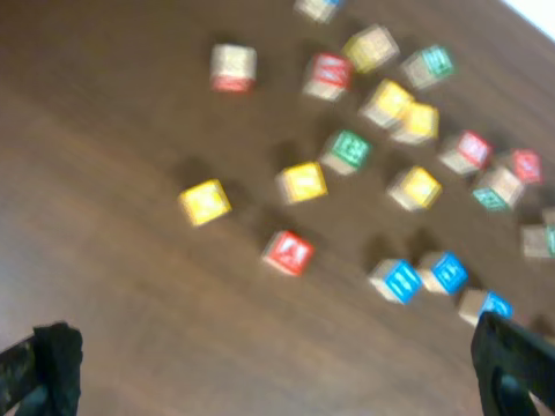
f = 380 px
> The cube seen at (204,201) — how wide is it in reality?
The cube seen at (204,201) is roughly 1.4 inches across.
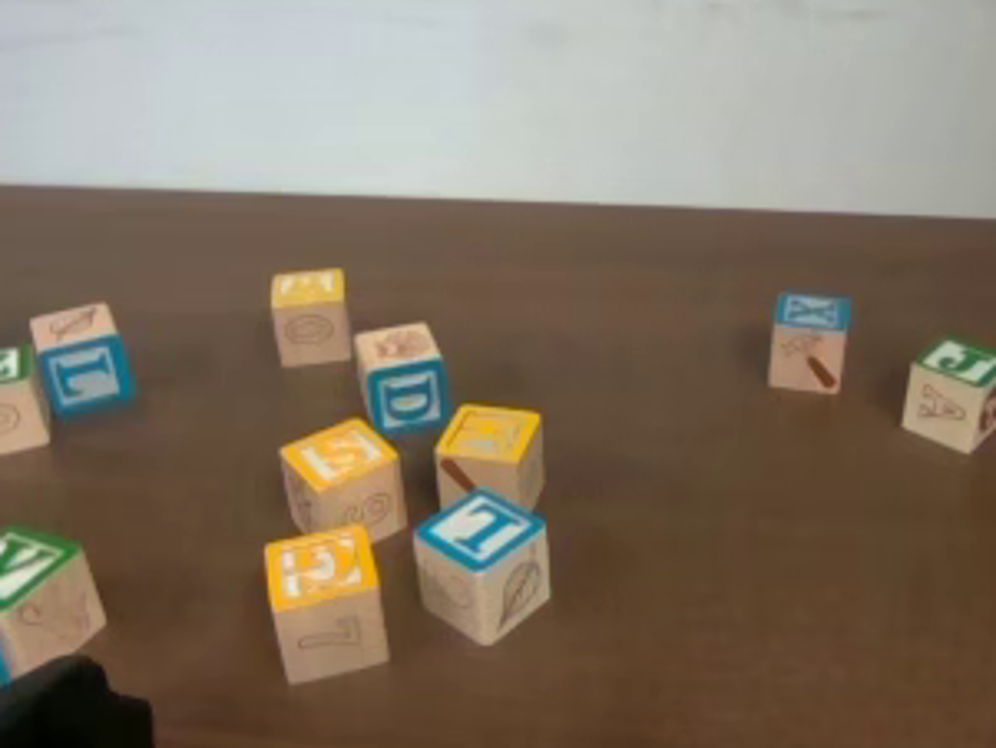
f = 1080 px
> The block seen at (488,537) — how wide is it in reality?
The block seen at (488,537) is roughly 1.7 inches across.
